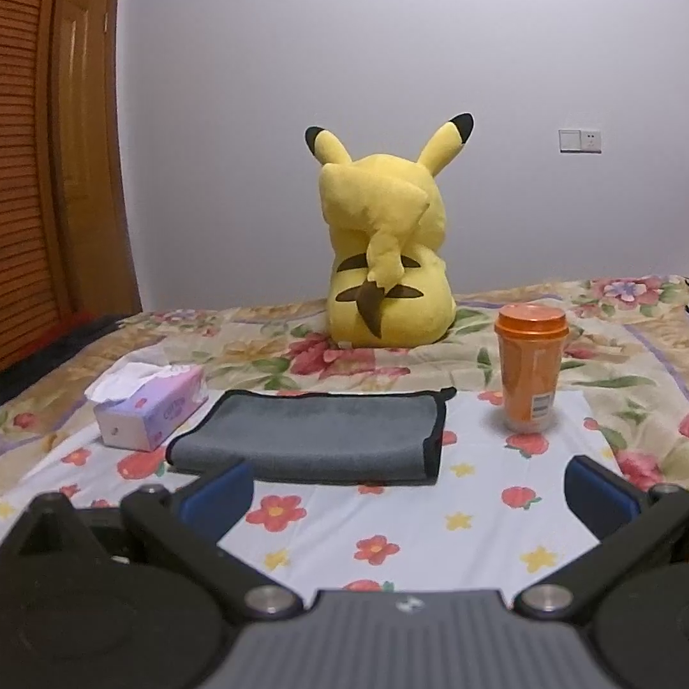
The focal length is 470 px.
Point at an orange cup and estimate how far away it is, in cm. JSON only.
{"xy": [531, 330], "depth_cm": 47.5}
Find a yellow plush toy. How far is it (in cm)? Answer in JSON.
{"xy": [382, 206], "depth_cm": 76.1}
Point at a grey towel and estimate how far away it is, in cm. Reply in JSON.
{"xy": [304, 439], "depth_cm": 51.4}
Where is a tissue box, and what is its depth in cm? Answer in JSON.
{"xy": [141, 422], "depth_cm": 49.5}
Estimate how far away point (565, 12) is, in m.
1.427
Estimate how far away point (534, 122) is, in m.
1.607
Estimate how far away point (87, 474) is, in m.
0.454
